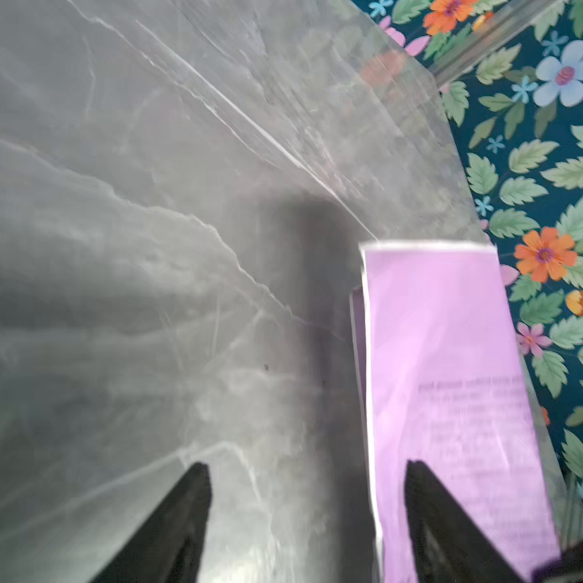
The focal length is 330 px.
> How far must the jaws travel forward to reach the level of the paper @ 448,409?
Estimated 6.8 cm.
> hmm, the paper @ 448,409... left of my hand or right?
Right, I think.
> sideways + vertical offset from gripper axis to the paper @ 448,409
You'd move 7.2 cm to the right and 4.5 cm down.
